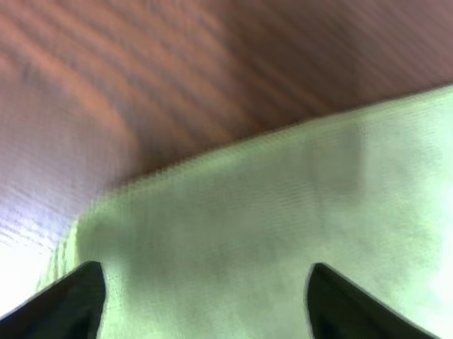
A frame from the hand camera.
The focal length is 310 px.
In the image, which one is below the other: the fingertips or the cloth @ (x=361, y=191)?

In the image, the fingertips are below the cloth @ (x=361, y=191).

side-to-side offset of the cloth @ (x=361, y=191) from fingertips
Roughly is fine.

Just about 9 centimetres right.

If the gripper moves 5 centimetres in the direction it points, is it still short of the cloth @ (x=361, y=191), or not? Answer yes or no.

Yes.

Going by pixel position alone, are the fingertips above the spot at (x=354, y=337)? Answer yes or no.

Yes.

